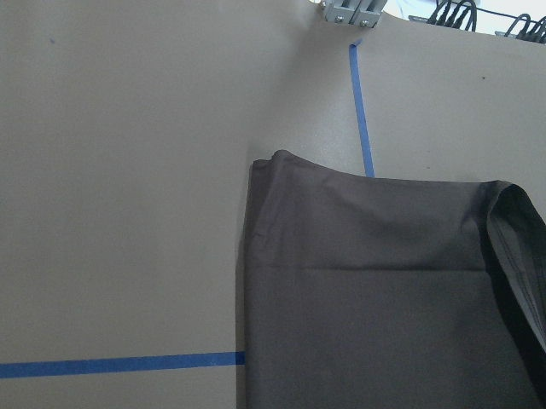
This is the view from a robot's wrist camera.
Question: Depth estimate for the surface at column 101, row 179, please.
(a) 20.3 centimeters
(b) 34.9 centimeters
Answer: b

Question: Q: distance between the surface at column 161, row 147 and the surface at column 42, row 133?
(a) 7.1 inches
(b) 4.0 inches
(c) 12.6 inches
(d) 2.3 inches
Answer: b

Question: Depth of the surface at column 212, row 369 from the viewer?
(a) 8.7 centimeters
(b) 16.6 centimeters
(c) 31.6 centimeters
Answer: c

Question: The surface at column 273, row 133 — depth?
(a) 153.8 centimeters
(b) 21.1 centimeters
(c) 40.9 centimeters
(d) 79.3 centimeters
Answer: c

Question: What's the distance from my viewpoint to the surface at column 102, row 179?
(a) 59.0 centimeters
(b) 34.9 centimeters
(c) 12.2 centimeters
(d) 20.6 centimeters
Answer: b

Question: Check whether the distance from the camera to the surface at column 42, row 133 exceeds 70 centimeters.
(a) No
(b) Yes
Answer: a

